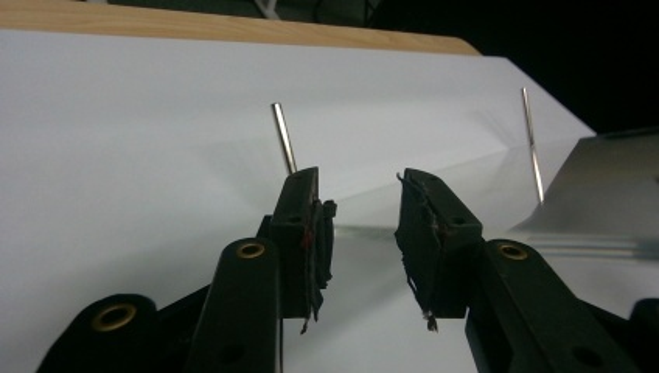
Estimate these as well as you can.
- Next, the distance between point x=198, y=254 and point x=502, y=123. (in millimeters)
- 380 mm
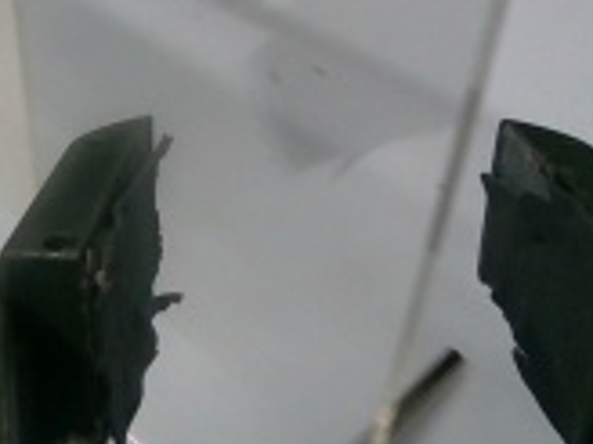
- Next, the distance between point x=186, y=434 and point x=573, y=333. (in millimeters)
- 134 mm
